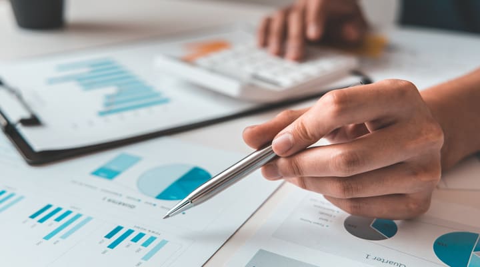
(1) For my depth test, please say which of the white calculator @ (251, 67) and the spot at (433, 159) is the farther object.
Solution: The white calculator @ (251, 67)
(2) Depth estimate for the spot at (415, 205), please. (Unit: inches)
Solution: About 19.8 in
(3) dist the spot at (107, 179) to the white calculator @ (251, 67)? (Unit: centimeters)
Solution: About 22.3 cm
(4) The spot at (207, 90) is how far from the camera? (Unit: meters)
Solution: About 0.709 m
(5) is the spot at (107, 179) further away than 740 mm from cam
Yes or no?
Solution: No
